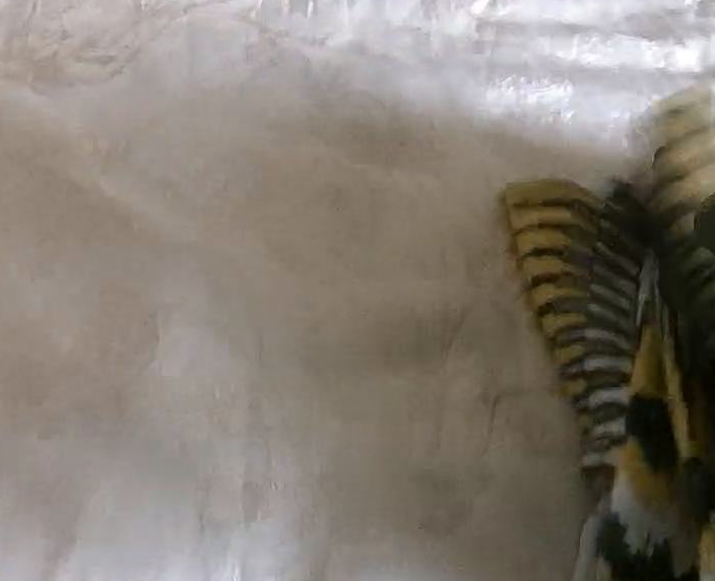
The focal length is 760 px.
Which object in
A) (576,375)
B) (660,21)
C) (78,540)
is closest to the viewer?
(78,540)

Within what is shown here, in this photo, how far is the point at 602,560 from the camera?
0.202 metres

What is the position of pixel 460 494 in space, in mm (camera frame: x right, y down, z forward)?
(31, 61, 222)

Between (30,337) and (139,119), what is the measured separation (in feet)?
0.397

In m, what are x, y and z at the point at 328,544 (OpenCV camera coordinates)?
(-0.009, 0.071, 0.206)

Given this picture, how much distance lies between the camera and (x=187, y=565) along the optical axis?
195 mm

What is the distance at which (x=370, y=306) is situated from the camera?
260 mm

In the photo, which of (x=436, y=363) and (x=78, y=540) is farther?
(x=436, y=363)

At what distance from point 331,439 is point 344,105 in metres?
0.170

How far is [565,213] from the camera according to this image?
0.290m

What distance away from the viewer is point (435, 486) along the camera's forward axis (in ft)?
0.730

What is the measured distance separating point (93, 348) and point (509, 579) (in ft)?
0.473

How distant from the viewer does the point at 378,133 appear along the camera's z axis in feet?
1.066

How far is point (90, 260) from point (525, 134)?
7.93 inches

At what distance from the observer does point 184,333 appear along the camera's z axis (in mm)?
238

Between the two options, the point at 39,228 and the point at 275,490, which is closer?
the point at 275,490

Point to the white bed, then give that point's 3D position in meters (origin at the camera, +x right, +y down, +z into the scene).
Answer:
(153, 283), at (-0.068, -0.004, 0.248)

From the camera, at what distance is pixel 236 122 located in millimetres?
317
